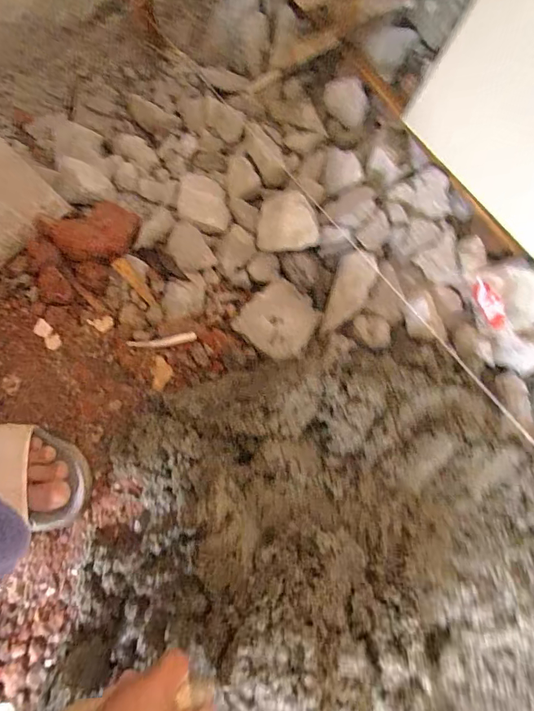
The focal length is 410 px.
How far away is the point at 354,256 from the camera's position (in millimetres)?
517

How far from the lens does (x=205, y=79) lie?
633 mm

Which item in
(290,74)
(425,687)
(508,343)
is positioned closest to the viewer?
(425,687)

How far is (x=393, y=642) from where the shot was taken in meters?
0.381

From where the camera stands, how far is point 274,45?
1.951 feet

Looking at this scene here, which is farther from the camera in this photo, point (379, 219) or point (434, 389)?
point (379, 219)

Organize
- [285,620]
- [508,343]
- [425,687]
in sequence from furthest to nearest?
1. [508,343]
2. [425,687]
3. [285,620]

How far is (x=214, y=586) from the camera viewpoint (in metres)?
0.415

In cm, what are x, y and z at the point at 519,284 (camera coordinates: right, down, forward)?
(30.4, -8.7, 48.3)

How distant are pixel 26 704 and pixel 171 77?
0.849 metres

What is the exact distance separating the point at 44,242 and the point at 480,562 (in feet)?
2.076

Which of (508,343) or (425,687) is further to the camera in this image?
(508,343)

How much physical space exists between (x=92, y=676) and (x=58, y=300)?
40.6 cm

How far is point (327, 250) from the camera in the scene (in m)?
0.547

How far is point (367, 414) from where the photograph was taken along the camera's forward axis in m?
0.439

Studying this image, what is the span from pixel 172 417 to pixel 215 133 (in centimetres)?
42.6

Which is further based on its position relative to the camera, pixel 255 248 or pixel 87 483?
pixel 255 248

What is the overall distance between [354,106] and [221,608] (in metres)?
0.652

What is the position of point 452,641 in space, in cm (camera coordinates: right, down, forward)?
(18.7, 28.5, 43.3)

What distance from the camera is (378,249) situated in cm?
53.1

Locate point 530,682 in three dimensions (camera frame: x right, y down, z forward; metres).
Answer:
(0.264, 0.324, 0.431)

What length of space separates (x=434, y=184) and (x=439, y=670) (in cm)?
54.6

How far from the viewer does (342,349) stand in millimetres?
510
